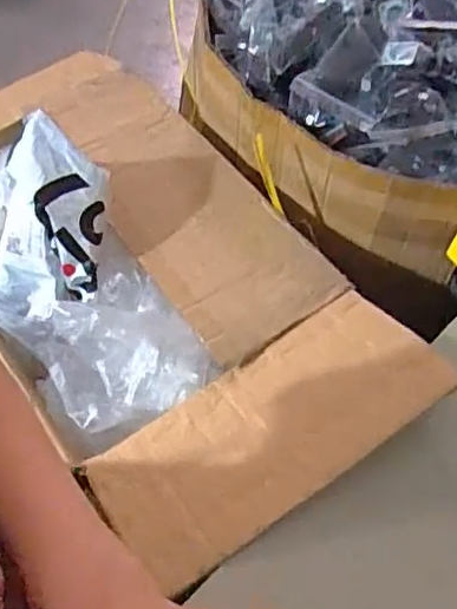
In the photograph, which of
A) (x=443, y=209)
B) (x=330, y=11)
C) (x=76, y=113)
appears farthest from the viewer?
(x=76, y=113)

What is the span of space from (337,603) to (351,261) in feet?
1.351

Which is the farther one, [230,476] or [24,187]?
[24,187]

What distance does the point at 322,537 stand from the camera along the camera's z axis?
0.559 metres

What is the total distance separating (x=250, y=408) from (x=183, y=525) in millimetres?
130

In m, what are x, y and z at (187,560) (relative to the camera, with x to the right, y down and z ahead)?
(-0.034, 0.209, 0.537)

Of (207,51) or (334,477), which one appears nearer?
(334,477)

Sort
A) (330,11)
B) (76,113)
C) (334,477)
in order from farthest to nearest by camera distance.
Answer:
1. (76,113)
2. (330,11)
3. (334,477)

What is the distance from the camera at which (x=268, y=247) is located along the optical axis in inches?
29.29

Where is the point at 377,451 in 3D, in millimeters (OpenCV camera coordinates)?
(129, 128, 582)

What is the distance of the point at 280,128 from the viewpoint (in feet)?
2.453

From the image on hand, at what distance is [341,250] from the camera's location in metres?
0.826

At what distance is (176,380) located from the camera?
0.703 meters

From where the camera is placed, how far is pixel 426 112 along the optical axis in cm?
72.9

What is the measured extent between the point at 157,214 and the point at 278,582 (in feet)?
1.423

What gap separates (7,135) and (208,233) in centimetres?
32.1

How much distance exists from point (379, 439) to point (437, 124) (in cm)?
35.6

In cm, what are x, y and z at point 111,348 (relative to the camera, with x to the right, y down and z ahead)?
(-12.6, 4.8, 71.3)

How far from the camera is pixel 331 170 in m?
0.742

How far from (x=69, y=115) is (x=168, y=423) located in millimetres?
481

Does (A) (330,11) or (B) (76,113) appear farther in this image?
(B) (76,113)

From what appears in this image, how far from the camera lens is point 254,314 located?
68.9 centimetres

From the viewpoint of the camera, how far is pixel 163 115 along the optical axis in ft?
2.863
